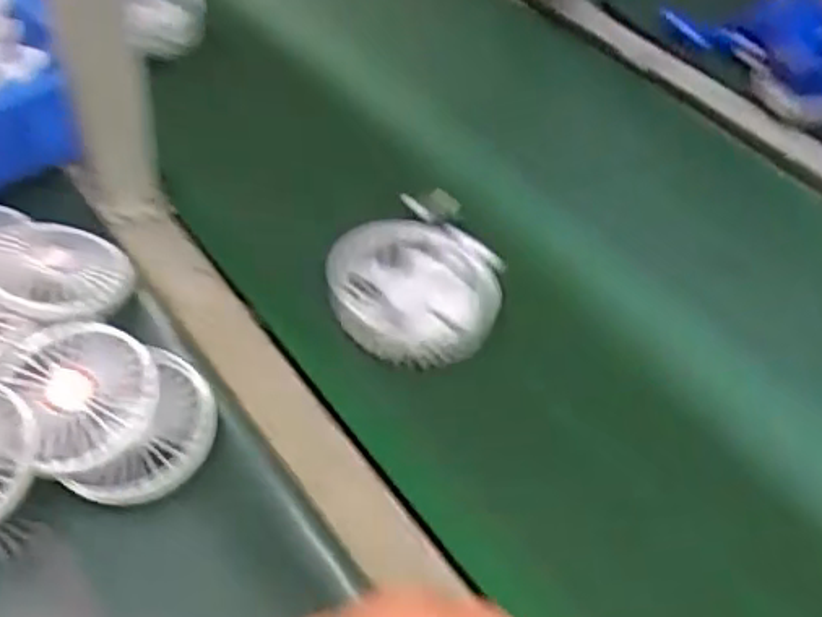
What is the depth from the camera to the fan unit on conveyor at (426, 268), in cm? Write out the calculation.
Edge pixels: (435, 188), (435, 367)
Physical size parallel to the image plane: about 11.4 cm
Apparent size = 367 - 188 = 179 px
Focal length: about 900 px
Distance = focal length * physical size / apparent size = 900 * 11.4 / 179 = 57.3 cm
